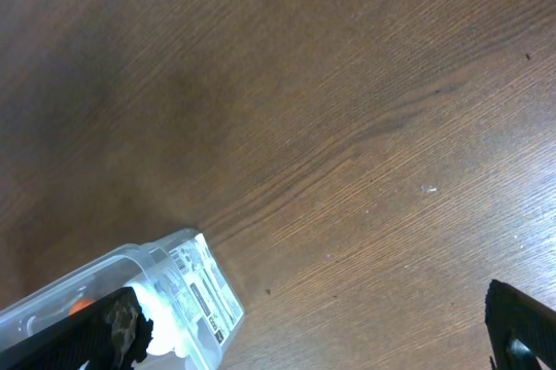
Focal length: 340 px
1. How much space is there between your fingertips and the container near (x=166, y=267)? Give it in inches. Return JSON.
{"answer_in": 8.0}
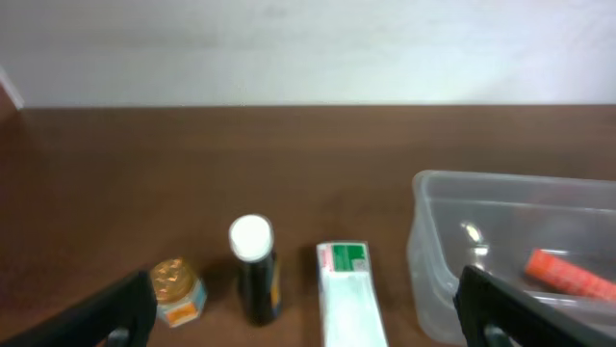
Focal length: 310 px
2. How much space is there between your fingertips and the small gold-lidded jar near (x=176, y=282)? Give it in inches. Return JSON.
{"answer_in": 8.3}
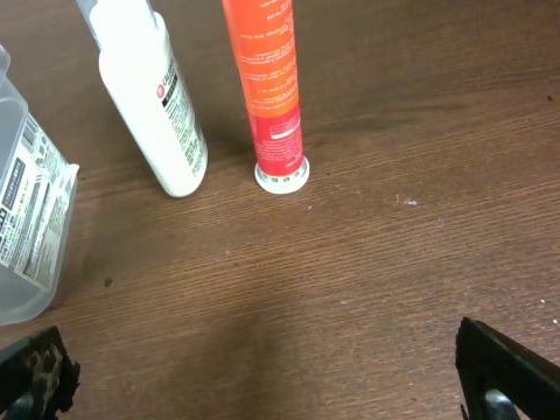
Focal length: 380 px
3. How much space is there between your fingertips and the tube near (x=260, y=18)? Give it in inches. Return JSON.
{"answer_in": 4.7}
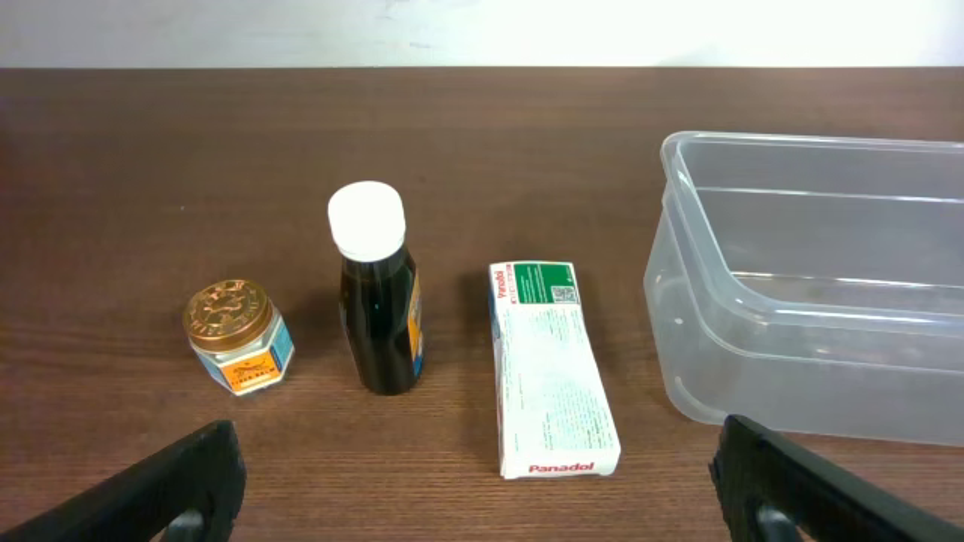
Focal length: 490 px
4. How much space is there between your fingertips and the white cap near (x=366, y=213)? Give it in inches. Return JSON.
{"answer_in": 4.9}
